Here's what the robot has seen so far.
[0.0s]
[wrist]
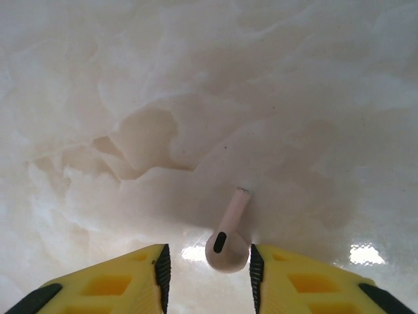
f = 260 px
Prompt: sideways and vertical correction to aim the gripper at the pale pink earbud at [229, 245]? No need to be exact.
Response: 7 mm to the right / 2 mm up

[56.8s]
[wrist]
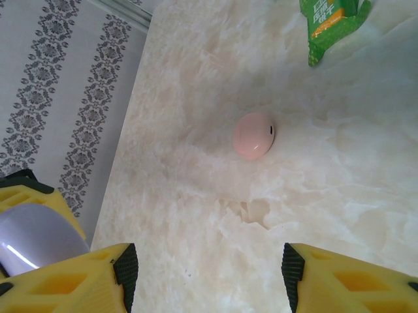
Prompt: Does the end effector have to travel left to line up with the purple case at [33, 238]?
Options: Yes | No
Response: Yes

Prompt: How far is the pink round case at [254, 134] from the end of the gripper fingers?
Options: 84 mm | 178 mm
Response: 178 mm

